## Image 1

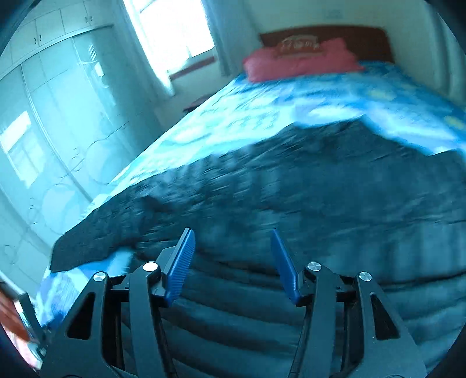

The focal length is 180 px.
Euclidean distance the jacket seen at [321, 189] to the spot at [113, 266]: 0.350m
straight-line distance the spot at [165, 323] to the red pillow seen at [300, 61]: 1.289m
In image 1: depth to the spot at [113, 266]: 0.237m
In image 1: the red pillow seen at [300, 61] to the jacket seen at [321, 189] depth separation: 0.649m
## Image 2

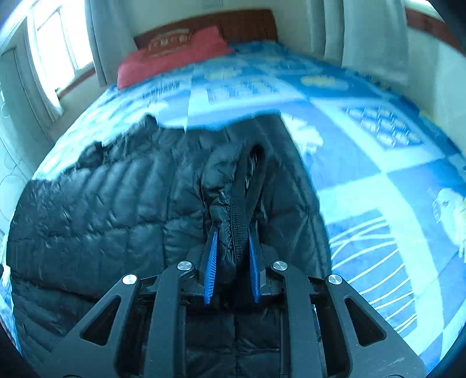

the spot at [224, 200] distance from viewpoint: 0.146m
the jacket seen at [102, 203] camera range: 0.177m
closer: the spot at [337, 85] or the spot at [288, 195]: the spot at [288, 195]
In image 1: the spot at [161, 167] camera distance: 0.461m
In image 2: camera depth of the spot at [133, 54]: 0.918m
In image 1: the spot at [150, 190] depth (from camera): 0.316m
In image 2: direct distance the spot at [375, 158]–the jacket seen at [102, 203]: 0.358m
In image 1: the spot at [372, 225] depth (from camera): 0.152m
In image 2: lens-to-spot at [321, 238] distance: 0.110m
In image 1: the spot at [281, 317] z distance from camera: 0.123m
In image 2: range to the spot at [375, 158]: 0.186m
